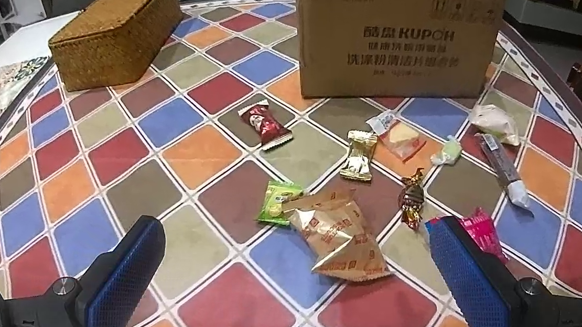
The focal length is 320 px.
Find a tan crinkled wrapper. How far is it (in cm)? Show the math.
Pixel: (328, 220)
Endpoints: (313, 249), (365, 224)
Size in the image = √((365 − 313)² + (249 − 224)²) = 58 px
Physical size ≈ 4.1 cm
Distance from the camera = focal length × physical size / size in the image = 320 × 4.1 / 58 = 22.6 cm
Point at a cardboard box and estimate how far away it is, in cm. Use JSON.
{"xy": [386, 22], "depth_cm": 30.6}
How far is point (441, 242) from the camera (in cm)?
10.1
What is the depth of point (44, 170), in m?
0.310
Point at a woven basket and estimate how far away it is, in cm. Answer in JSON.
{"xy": [112, 41], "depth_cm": 38.6}
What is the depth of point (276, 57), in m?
0.460
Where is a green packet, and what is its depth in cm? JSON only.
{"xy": [273, 216], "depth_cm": 25.3}
